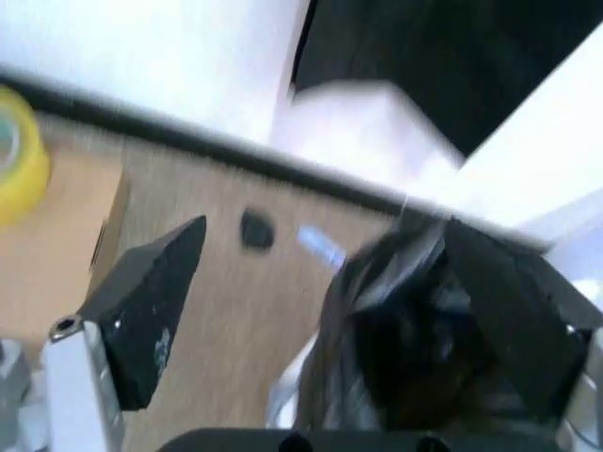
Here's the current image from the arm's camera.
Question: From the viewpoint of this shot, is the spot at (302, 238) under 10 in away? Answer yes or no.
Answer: No.

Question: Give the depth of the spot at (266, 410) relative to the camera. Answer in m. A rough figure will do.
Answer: Around 0.42 m.

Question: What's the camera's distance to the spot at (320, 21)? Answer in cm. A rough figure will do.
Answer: Around 31 cm.

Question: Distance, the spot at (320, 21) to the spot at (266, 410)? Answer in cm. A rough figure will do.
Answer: Around 37 cm.

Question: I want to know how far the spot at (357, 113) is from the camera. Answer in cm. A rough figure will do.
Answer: Around 48 cm.

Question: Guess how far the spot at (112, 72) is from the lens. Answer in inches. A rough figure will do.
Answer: Around 17 in.

